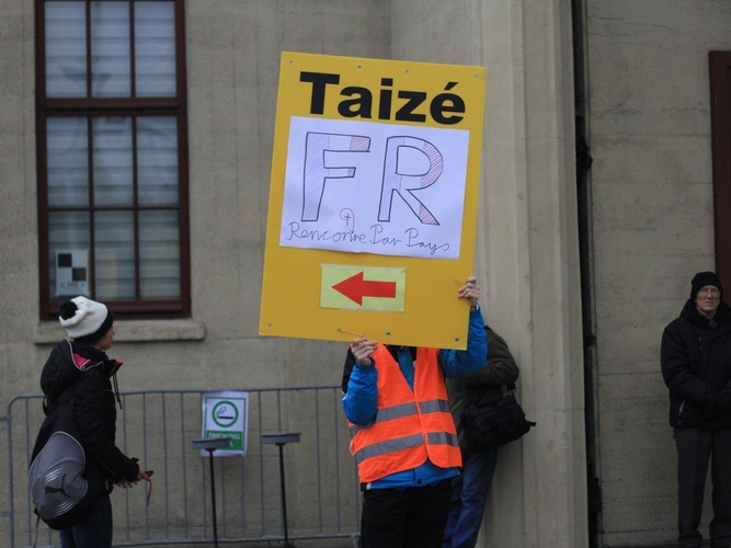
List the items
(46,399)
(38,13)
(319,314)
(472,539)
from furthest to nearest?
(38,13) > (472,539) > (46,399) > (319,314)

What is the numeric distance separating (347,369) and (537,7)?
12.1 feet

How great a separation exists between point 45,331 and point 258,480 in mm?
1975

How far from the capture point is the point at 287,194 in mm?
5268

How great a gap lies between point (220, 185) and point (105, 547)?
12.9 feet

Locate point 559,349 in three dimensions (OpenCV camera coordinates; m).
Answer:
(1.27, 0.49, 8.06)

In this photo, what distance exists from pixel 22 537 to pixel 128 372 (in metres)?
1.45

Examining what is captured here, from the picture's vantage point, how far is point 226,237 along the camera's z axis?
9.55m

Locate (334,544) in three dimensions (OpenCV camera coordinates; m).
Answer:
(-0.24, 2.07, 9.44)

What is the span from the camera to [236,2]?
9619mm

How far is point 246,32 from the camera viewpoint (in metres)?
9.62

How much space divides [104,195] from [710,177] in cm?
468

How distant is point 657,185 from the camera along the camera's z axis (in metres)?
9.29

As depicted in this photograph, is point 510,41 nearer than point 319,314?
No

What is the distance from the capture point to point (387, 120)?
17.6 ft

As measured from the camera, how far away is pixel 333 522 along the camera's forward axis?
31.0ft

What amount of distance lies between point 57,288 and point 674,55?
16.6 feet

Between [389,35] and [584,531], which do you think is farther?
[389,35]

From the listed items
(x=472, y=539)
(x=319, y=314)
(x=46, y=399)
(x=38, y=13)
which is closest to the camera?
(x=319, y=314)

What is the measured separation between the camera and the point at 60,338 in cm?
927

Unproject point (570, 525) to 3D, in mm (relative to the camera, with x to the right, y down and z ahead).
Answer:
(1340, 1645, 8055)

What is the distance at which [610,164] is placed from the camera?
923 centimetres

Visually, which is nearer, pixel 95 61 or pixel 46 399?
pixel 46 399
